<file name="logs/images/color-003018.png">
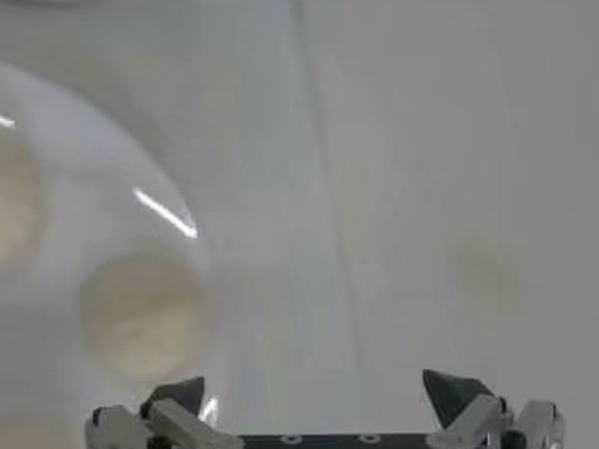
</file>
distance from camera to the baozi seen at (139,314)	36cm.
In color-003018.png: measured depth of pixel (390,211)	53cm.
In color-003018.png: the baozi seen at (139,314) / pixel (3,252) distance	9cm.
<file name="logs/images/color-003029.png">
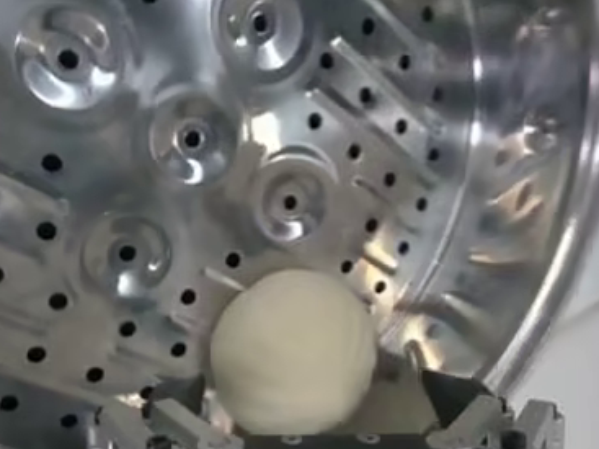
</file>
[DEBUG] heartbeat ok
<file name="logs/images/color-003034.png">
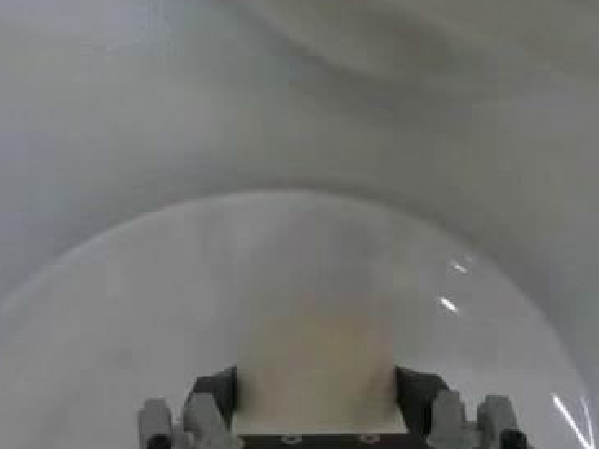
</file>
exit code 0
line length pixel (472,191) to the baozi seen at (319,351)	11cm.
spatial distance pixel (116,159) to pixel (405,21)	14cm.
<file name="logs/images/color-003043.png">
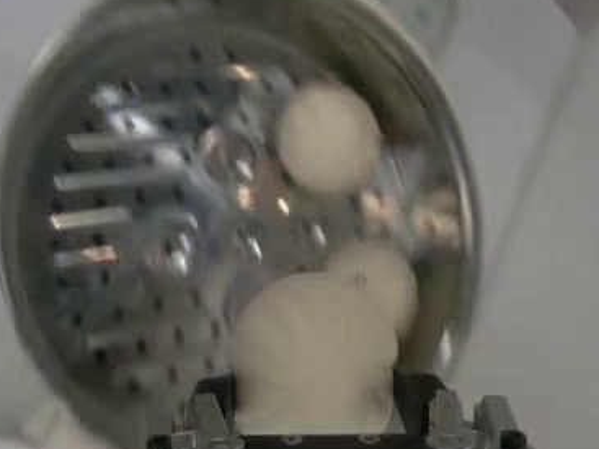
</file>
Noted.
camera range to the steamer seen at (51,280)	32cm.
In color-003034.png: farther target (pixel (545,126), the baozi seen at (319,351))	Pixel (545,126).
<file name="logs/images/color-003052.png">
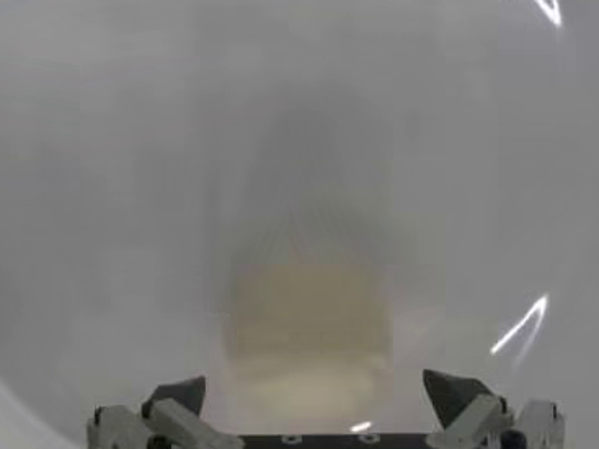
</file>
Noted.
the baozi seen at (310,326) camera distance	26cm.
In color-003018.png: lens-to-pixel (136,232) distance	37cm.
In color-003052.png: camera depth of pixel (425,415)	28cm.
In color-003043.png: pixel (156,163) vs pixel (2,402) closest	Pixel (156,163).
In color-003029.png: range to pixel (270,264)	24cm.
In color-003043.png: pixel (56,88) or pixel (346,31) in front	Pixel (56,88).
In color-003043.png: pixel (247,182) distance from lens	38cm.
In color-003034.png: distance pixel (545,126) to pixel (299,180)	13cm.
